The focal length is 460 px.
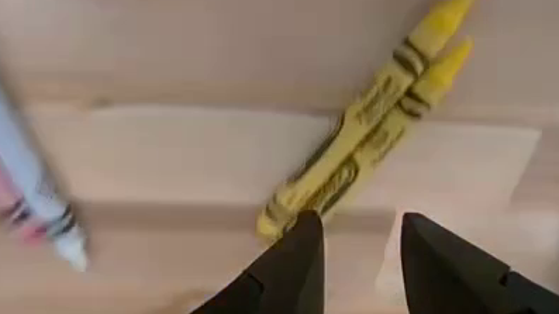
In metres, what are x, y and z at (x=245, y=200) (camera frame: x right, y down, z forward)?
(-0.010, 0.014, 0.146)

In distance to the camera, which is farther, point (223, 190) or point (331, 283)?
point (331, 283)

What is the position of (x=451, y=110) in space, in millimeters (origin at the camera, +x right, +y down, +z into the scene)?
(49, -13, 124)

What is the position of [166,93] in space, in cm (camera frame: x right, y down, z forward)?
(-2.9, -1.7, 12.2)

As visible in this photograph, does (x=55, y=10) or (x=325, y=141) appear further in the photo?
(x=325, y=141)

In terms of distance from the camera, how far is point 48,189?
0.137 m

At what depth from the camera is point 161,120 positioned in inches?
5.00

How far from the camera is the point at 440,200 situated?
0.147m

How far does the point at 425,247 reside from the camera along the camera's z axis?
0.083 m

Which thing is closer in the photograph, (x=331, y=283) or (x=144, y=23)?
(x=144, y=23)

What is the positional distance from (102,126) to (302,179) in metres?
0.057

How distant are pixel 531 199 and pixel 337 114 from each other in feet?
0.252

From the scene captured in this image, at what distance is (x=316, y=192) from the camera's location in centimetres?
13.9

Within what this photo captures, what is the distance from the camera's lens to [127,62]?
116 mm

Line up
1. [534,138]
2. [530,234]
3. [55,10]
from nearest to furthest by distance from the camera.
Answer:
[55,10] → [534,138] → [530,234]

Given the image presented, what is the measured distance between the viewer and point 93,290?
0.173m

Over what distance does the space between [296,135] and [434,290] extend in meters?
0.063

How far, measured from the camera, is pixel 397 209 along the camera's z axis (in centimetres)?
14.9

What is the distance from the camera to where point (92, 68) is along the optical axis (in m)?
0.117

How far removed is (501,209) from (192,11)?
0.117 meters

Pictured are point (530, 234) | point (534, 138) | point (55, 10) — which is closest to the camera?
point (55, 10)

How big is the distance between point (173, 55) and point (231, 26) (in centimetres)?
1.7

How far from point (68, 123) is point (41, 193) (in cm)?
2.4
